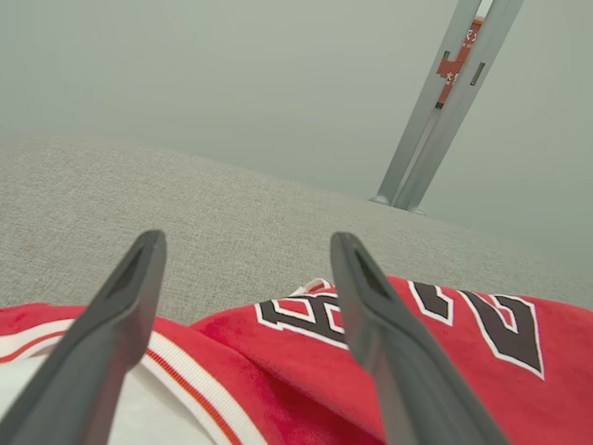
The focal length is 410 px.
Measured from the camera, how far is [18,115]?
2.433 ft

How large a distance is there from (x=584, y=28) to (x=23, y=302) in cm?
77.2

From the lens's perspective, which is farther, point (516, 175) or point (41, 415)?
point (516, 175)

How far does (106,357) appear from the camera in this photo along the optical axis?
0.067m

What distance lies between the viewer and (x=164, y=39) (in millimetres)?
664

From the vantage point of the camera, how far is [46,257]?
0.832 feet

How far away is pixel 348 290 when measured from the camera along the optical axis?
0.091 meters

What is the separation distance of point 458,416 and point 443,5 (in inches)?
27.15

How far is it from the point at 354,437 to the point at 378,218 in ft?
0.908

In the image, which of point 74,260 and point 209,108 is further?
point 209,108

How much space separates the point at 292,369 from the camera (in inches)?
6.55

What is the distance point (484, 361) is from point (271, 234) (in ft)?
0.607

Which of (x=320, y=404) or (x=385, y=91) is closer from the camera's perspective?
(x=320, y=404)

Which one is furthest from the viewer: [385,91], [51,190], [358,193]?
[358,193]

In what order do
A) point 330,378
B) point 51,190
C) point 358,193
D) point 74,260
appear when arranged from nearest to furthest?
point 330,378 < point 74,260 < point 51,190 < point 358,193

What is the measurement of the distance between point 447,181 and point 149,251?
29.10 inches

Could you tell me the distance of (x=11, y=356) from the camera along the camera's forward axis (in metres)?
0.145

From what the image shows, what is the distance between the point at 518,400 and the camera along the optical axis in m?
0.201

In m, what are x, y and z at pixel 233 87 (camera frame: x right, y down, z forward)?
(-0.109, -0.234, 0.701)

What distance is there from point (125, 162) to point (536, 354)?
362 millimetres

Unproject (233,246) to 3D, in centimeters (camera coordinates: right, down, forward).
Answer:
(-4.9, 1.8, 31.6)

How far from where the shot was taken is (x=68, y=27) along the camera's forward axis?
65.6 cm

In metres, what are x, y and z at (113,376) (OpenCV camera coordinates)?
(-0.033, 0.028, 0.069)
